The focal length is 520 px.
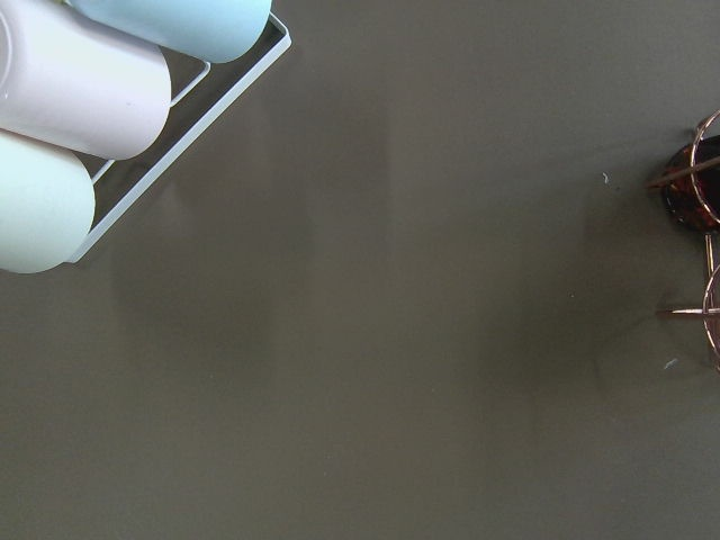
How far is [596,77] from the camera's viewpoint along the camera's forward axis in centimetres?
37.7

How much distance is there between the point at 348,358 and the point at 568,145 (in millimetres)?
219

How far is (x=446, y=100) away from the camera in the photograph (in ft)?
1.238

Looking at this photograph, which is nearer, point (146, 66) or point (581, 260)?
point (146, 66)

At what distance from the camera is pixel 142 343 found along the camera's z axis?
373mm

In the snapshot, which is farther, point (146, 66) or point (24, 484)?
point (24, 484)

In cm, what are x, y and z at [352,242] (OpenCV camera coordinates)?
(-0.6, -2.2, 37.4)

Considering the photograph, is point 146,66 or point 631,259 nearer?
point 146,66

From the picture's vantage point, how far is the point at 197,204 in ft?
1.238

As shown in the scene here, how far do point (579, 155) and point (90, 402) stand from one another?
39.1 cm

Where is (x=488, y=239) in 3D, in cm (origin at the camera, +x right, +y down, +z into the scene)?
(9.1, -2.4, 37.2)

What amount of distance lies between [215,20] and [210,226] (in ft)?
0.493

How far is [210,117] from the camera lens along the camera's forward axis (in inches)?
14.80

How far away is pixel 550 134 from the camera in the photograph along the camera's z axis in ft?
1.231

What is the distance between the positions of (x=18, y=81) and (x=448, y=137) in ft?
0.853

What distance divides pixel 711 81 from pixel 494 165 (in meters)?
0.169

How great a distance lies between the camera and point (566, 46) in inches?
14.89

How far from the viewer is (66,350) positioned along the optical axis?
37.4 cm

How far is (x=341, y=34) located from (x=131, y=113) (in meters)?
0.178

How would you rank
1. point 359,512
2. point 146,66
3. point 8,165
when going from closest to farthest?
1. point 8,165
2. point 146,66
3. point 359,512

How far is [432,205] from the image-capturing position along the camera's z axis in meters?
0.374

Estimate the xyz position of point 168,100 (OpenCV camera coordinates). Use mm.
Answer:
(-105, -95, 287)

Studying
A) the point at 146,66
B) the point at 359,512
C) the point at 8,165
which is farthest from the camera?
the point at 359,512
